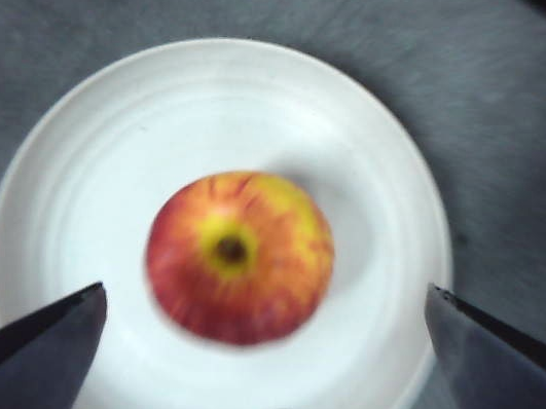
closer one? the spot at pixel (196, 42) / the apple located at (239, 257)
Use a full sentence. Looking at the spot at pixel (196, 42) and the apple located at (239, 257), the camera sits closer to the apple located at (239, 257).
Please identify which of the spot at pixel (59, 245) and the spot at pixel (162, 226) is nearest the camera. Use a full sentence. In the comparison between the spot at pixel (59, 245) and the spot at pixel (162, 226), the closer to the camera is the spot at pixel (162, 226).
distance from the spot at pixel (96, 16) to the apple located at (239, 257)? In inches, please. Use a full sentence. The straight-line distance between the spot at pixel (96, 16) and the apple located at (239, 257) is 6.4 in.
